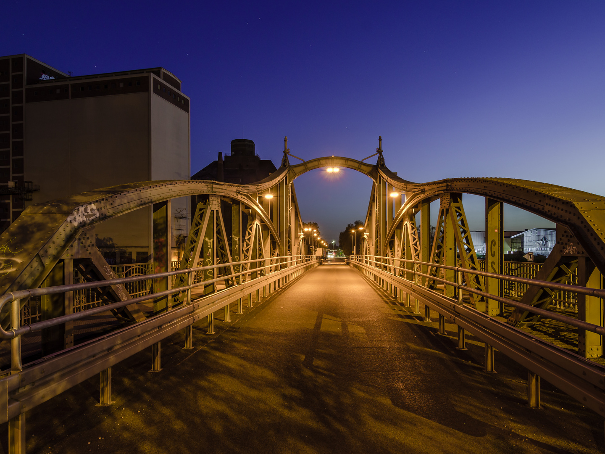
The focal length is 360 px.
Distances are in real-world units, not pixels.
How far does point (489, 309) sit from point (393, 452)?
210 inches

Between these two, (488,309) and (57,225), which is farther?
(488,309)

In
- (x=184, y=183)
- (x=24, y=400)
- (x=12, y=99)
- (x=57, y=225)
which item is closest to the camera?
(x=24, y=400)

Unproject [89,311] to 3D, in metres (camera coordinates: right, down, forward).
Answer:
(-1.91, 0.76, 3.30)

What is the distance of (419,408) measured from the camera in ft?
12.1

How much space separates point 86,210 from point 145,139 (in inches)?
1886

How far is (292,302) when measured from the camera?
11137 millimetres

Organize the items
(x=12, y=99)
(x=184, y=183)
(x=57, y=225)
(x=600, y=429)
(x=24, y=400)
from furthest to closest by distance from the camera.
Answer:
(x=12, y=99) > (x=184, y=183) > (x=57, y=225) > (x=600, y=429) > (x=24, y=400)

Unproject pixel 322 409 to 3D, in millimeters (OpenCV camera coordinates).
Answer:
(211, 1868, 3686)

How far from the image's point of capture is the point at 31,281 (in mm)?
3581

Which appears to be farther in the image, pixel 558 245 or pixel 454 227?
pixel 454 227

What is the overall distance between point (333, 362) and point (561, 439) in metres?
2.78

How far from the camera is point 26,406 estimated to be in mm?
2620

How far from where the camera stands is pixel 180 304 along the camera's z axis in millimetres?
6205

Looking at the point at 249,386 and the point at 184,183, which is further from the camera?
the point at 184,183

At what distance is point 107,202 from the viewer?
4800 mm

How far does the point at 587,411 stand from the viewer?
3.55 metres

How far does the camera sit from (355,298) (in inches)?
478

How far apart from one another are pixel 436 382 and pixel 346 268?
111 feet

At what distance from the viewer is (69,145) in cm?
4890

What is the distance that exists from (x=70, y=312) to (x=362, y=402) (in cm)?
326

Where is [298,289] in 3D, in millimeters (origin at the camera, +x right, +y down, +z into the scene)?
(-174, 2630, 15166)

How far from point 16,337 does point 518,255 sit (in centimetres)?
7502
